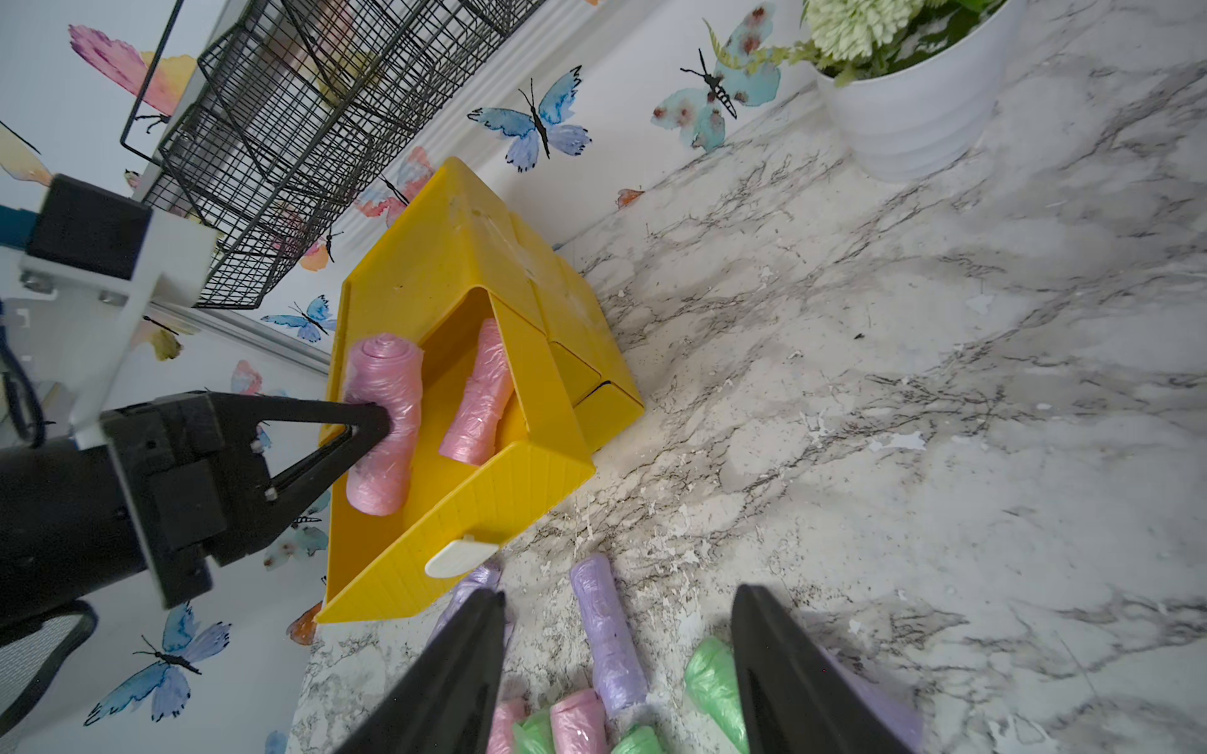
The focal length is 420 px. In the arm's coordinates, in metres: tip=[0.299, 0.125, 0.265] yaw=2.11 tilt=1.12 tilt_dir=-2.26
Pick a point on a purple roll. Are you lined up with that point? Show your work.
Purple roll: pixel (622, 687)
Going straight down, the gripper lands at: (835, 642)
Error right in the picture ≈ -0.148 m
Error up in the picture ≈ -0.027 m
Picture right, in the arm's axes = (cos(yaw), sin(yaw)) = (cos(2.11), sin(2.11)) = (-0.513, 0.858)
Picture up, in the arm's axes = (-sin(yaw), cos(yaw)) = (-0.858, -0.513)
Move = error right · picture right + error up · picture up = -0.148 · (-0.513, 0.858) + (-0.027) · (-0.858, -0.513) = (0.099, -0.113) m
Goal = tip + move = (0.299, 0.125) + (0.099, -0.113) = (0.398, 0.012) m
Distance to move = √(0.099² + (-0.113)²) = 0.150 m
Lined up (within 0.02 m)? 0.150 ≥ 0.02, so no
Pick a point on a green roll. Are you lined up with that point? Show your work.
Green roll: pixel (710, 677)
Going straight down, the gripper lands at: (835, 642)
Error right in the picture ≈ -0.075 m
Error up in the picture ≈ -0.019 m
Picture right, in the arm's axes = (cos(yaw), sin(yaw)) = (cos(2.11), sin(2.11)) = (-0.513, 0.858)
Picture up, in the arm's axes = (-sin(yaw), cos(yaw)) = (-0.858, -0.513)
Move = error right · picture right + error up · picture up = -0.075 · (-0.513, 0.858) + (-0.019) · (-0.858, -0.513) = (0.055, -0.055) m
Goal = tip + move = (0.299, 0.125) + (0.055, -0.055) = (0.354, 0.070) m
Distance to move = √(0.055² + (-0.055)²) = 0.078 m
Lined up (within 0.02 m)? 0.078 ≥ 0.02, so no
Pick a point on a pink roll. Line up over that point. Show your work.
Pink roll: pixel (383, 359)
Going straight down, the gripper lands at: (835, 642)
Error right in the picture ≈ -0.146 m
Error up in the picture ≈ 0.118 m
Picture right, in the arm's axes = (cos(yaw), sin(yaw)) = (cos(2.11), sin(2.11)) = (-0.513, 0.858)
Picture up, in the arm's axes = (-sin(yaw), cos(yaw)) = (-0.858, -0.513)
Move = error right · picture right + error up · picture up = -0.146 · (-0.513, 0.858) + 0.118 · (-0.858, -0.513) = (-0.026, -0.186) m
Goal = tip + move = (0.299, 0.125) + (-0.026, -0.186) = (0.273, -0.061) m
Distance to move = √((-0.026)² + (-0.186)²) = 0.188 m
Lined up before moving (within 0.02 m)? 0.188 ≥ 0.02, so no
